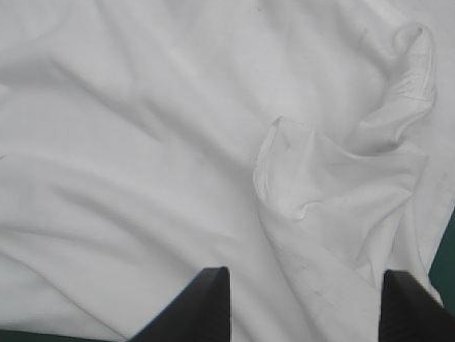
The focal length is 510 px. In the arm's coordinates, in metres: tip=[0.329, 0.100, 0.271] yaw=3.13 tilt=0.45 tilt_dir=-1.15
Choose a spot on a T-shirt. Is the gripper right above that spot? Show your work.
T-shirt: pixel (126, 102)
Where the gripper would land: (358, 243)
Gap right in the picture ≈ -0.150 m
Gap up in the picture ≈ 0.084 m
Picture right, in the arm's axes = (cos(yaw), sin(yaw)) = (cos(3.13), sin(3.13)) = (-1.000, 0.012)
Picture up, in the arm's axes = (-sin(yaw), cos(yaw)) = (-0.012, -1.000)
Move = gap right · picture right + gap up · picture up = -0.150 · (-1.000, 0.012) + 0.084 · (-0.012, -1.000) = (0.149, -0.086) m
New position = tip + move = (0.329, 0.100) + (0.149, -0.086) = (0.478, 0.014) m
Length of the move = √(0.149² + (-0.086)²) = 0.172 m
Lined up (within 0.02 m)? 0.172 ≥ 0.02, so no
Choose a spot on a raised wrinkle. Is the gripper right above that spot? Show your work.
Raised wrinkle: pixel (383, 128)
Where the gripper would land: (358, 243)
Gap right in the picture ≈ 0.013 m
Gap up in the picture ≈ 0.063 m
Picture right, in the arm's axes = (cos(yaw), sin(yaw)) = (cos(3.13), sin(3.13)) = (-1.000, 0.012)
Picture up, in the arm's axes = (-sin(yaw), cos(yaw)) = (-0.012, -1.000)
Move = gap right · picture right + gap up · picture up = 0.013 · (-1.000, 0.012) + 0.063 · (-0.012, -1.000) = (-0.014, -0.063) m
New position = tip + move = (0.329, 0.100) + (-0.014, -0.063) = (0.315, 0.037) m
Length of the move = √((-0.014)² + (-0.063)²) = 0.065 m
Lined up (within 0.02 m)? 0.065 ≥ 0.02, so no
